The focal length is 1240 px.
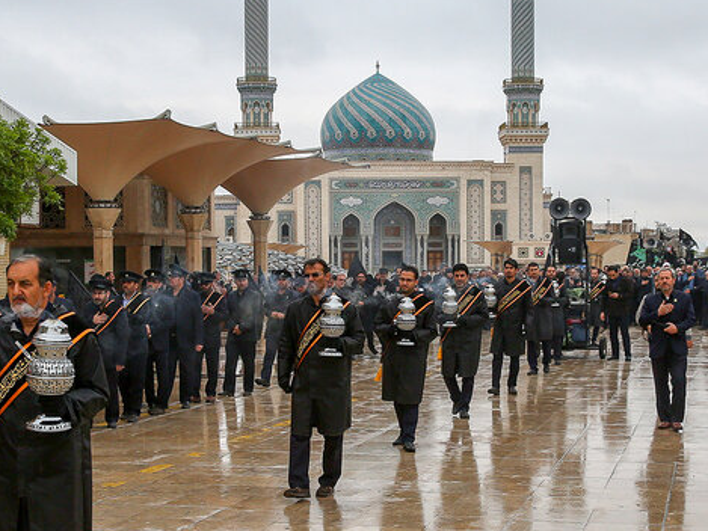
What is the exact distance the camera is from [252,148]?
29.4 metres

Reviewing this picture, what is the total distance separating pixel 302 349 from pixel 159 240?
22.5m

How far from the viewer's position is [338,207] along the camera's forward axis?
70872 mm

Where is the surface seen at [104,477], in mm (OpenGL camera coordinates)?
(-1957, -1665, -9656)

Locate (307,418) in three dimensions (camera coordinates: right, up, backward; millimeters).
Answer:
(-328, -1074, -8671)

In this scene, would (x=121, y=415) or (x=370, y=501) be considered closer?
(x=370, y=501)

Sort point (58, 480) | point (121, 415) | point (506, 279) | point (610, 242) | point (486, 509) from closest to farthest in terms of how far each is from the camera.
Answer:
1. point (58, 480)
2. point (486, 509)
3. point (121, 415)
4. point (506, 279)
5. point (610, 242)

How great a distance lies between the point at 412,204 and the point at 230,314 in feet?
179

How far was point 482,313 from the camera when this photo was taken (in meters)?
13.6

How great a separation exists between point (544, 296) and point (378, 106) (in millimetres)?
53032

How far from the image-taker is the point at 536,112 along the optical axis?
239ft

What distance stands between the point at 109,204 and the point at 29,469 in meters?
20.5

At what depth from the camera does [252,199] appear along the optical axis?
36810 mm

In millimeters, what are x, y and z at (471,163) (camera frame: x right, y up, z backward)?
(6643, 5739, -71036)

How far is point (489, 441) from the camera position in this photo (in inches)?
460

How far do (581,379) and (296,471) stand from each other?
33.3 ft

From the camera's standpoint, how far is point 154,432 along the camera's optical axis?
12.6 metres

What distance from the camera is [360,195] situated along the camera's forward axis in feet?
232

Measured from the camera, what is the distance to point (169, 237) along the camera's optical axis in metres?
31.5

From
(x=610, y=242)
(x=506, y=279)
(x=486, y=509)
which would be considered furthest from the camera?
(x=610, y=242)

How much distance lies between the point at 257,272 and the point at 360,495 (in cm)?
2264

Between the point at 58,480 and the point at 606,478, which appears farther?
the point at 606,478

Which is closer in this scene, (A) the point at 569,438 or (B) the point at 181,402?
(A) the point at 569,438
